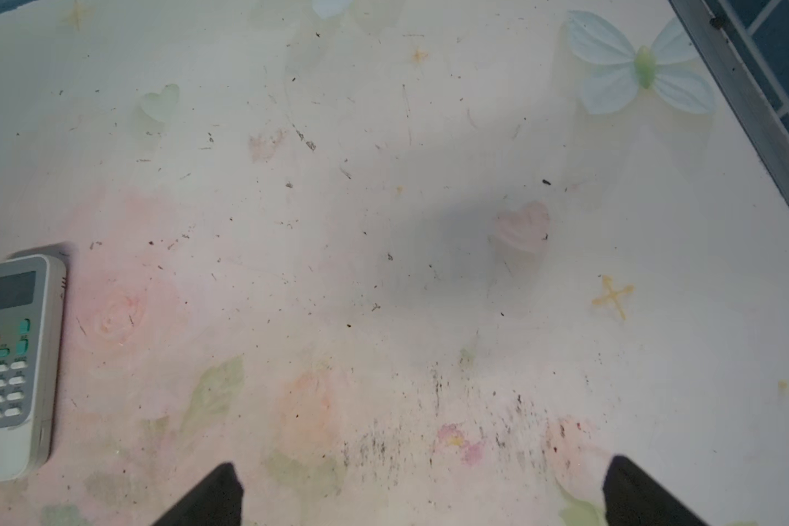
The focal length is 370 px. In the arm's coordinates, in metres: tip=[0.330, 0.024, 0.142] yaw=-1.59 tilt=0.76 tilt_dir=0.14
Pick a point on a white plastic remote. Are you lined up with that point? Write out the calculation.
White plastic remote: pixel (2, 440)
Going straight down, the gripper lands at: (446, 423)
Error right in the image ≈ -0.280 m
Error up in the image ≈ -0.008 m
Image right, in the arm's axes = (cos(yaw), sin(yaw)) = (cos(-1.59), sin(-1.59)) = (-0.019, -1.000)
Image up, in the arm's axes = (-sin(yaw), cos(yaw)) = (1.000, -0.019)
Move = error right × image right + error up × image up = -0.280 × (-0.019, -1.000) + (-0.008) × (1.000, -0.019) = (-0.003, 0.280) m
Goal = tip + move = (0.330, 0.024) + (-0.003, 0.280) = (0.327, 0.304) m
Length of the move = √((-0.003)² + 0.280²) = 0.280 m
Lined up (within 0.02 m)? 0.280 ≥ 0.02, so no
